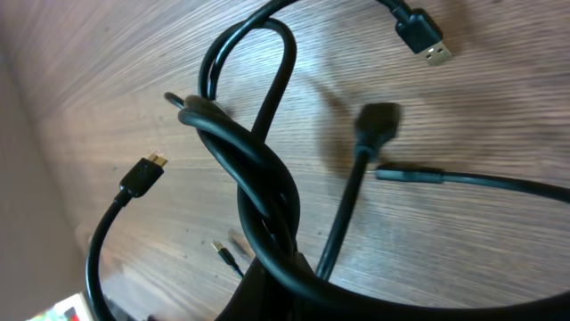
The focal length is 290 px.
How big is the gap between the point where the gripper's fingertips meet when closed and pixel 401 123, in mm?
126

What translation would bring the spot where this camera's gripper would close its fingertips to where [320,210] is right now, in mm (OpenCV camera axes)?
(32, 8, 146)

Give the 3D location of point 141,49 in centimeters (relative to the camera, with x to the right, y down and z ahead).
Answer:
(-16.4, -12.8, 33.3)

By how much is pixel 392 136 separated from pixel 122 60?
348 millimetres

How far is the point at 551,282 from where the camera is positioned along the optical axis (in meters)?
0.156

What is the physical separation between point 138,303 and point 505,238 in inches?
28.61

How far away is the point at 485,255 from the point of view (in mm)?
171

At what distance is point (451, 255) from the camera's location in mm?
185

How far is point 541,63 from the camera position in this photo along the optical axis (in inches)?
5.22

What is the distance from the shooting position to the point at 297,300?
2.50 inches

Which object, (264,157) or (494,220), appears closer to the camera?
(264,157)

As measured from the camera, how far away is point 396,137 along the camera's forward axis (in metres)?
0.183

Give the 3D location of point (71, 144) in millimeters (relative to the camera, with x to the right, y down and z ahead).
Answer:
(-443, -31, 602)

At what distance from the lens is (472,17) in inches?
5.62

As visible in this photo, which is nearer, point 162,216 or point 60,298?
point 162,216

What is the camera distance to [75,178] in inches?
26.18

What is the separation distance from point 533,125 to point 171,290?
53.6 centimetres

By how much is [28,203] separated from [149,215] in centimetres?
56.3

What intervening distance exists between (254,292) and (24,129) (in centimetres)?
97.6

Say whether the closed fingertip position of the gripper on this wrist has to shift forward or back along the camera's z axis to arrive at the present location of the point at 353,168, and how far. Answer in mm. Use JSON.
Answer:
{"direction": "forward", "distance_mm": 105}

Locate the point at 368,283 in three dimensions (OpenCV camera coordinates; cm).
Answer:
(7.0, 10.0, 23.2)

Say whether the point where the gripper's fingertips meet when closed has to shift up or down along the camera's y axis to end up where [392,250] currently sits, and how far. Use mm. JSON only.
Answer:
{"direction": "down", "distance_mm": 31}

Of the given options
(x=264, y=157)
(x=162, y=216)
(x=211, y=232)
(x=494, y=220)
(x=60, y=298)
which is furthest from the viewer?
(x=60, y=298)

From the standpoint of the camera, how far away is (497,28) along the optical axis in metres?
0.138

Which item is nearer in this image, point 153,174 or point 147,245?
point 153,174

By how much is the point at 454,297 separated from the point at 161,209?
37.5cm

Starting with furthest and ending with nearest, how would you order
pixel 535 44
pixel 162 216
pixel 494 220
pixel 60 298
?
1. pixel 60 298
2. pixel 162 216
3. pixel 494 220
4. pixel 535 44
